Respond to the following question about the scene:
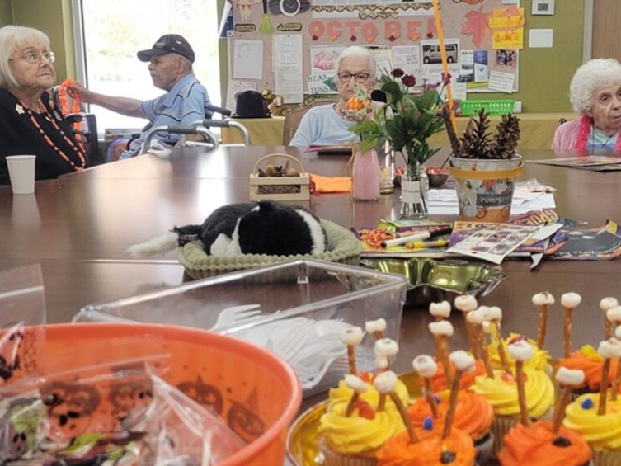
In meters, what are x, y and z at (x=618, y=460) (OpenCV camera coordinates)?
(0.18, 0.13, 0.43)

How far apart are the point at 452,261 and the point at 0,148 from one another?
2.24m

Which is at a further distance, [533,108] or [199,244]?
[533,108]

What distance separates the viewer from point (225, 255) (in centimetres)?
104

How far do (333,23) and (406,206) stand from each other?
12.9 feet

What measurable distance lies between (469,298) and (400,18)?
16.1 feet

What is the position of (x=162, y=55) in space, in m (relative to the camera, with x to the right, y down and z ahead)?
(-0.84, -1.01, 4.40)

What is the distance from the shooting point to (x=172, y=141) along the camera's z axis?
395cm

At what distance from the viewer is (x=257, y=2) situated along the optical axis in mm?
5295

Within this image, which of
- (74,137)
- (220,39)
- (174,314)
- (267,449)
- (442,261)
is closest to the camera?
(267,449)

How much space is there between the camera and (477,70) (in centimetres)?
509

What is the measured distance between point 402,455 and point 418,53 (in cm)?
497

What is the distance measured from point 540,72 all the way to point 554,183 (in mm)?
3421

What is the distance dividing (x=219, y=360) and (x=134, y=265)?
780 mm

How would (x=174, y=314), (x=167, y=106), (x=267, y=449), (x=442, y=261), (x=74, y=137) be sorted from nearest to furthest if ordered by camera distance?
1. (x=267, y=449)
2. (x=174, y=314)
3. (x=442, y=261)
4. (x=74, y=137)
5. (x=167, y=106)

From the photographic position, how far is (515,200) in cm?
162

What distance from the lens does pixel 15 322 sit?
46 cm

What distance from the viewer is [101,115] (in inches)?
248

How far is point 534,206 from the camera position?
1.56 metres

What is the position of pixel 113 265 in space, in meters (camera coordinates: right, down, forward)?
(-0.30, 0.05, 1.19)

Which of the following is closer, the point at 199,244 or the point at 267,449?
the point at 267,449

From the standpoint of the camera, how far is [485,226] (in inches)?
50.3

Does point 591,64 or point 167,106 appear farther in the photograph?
point 167,106
